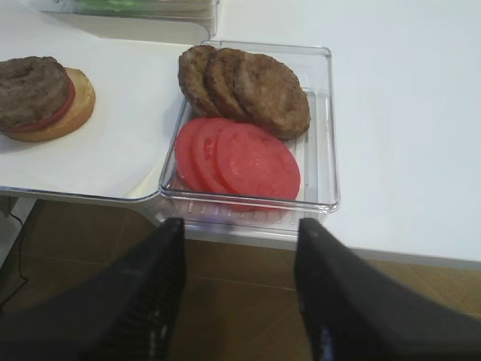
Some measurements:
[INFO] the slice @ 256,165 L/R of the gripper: right
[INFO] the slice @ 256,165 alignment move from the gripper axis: 1 centimetre right; 4 centimetres down
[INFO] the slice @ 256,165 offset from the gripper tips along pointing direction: 18 centimetres
